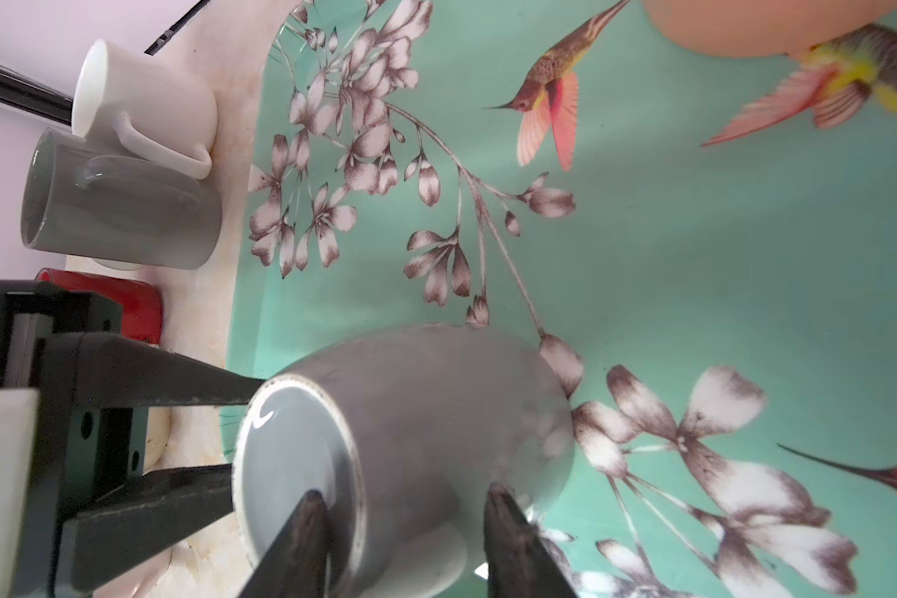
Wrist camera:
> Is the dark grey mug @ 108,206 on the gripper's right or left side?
left
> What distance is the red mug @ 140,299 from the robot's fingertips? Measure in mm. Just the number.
383
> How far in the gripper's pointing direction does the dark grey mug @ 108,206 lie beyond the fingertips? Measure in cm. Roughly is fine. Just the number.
21
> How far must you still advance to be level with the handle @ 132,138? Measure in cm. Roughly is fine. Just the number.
25
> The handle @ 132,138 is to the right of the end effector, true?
No
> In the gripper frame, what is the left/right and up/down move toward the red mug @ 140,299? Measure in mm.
253 left; 97 down
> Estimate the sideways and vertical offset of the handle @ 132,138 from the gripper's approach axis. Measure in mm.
208 left; 41 up
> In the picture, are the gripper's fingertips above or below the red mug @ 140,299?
Below
